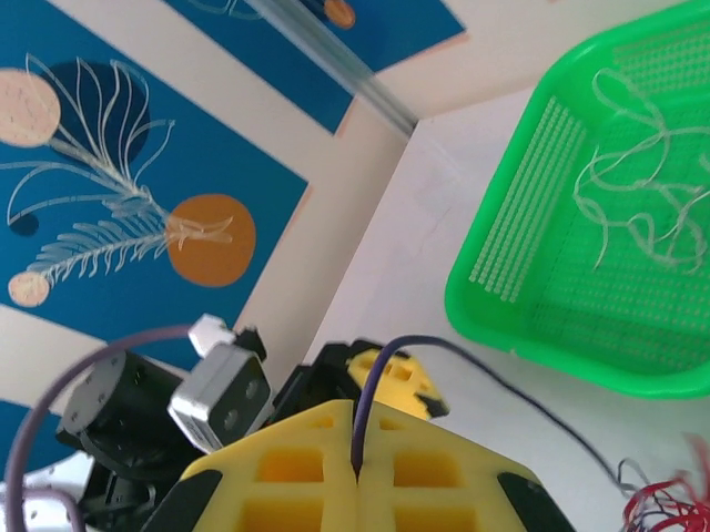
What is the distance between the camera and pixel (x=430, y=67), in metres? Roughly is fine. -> 0.76 metres
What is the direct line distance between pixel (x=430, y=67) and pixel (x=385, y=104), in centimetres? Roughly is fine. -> 15 centimetres
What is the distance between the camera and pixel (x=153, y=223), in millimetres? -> 705 millimetres
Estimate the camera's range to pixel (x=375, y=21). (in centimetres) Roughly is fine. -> 73 centimetres
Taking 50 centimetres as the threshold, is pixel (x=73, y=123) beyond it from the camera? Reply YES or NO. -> YES
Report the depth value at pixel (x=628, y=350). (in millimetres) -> 389 millimetres
